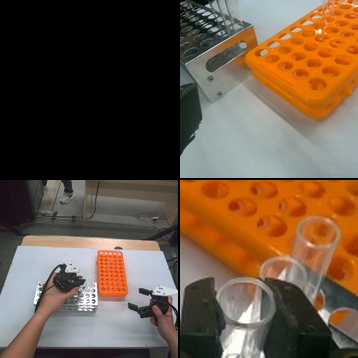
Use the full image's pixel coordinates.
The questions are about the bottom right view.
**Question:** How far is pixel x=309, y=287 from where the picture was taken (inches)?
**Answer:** 5.1 in.

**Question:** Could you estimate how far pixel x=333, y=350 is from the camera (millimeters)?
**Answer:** 80 mm.

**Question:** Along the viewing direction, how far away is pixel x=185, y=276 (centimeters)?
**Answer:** 23.6 cm.

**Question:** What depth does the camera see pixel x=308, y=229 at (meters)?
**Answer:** 0.107 m.

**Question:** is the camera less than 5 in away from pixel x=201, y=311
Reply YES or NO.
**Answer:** YES.

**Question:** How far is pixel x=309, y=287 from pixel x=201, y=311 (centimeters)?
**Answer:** 5.3 cm.

